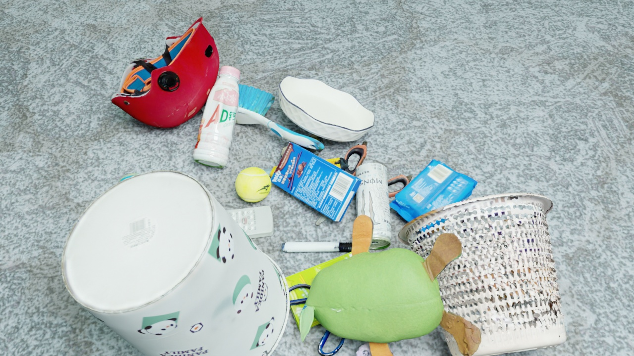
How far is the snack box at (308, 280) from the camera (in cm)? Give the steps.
Edge pixels: (286, 280), (352, 254)
Actual size ≈ 11.5 cm
Apparent size = √((352 − 286)² + (280 − 254)²) = 71 px
Focal length ≈ 450 px
Distance from the camera = focal length × actual size ÷ apparent size = 450 × 11.5 ÷ 71 = 72.9 cm
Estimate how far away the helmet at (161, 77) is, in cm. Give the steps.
Edge pixels: (116, 105), (213, 38)
Actual size ≈ 24.0 cm
Apparent size = √((213 − 116)² + (105 − 38)²) = 118 px
Distance from the camera = focal length × actual size ÷ apparent size = 450 × 24.0 ÷ 118 = 91.5 cm
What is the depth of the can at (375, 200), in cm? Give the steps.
Edge pixels: (371, 162), (375, 249)
Actual size ≈ 15.3 cm
Apparent size = √((375 − 371)² + (249 − 162)²) = 87 px
Distance from the camera = focal length × actual size ÷ apparent size = 450 × 15.3 ÷ 87 = 79.1 cm
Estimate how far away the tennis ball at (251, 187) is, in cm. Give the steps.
Edge pixels: (234, 184), (271, 184)
Actual size ≈ 6.8 cm
Apparent size = 271 − 234 = 37 px
Distance from the camera = focal length × actual size ÷ apparent size = 450 × 6.8 ÷ 37 = 82.7 cm
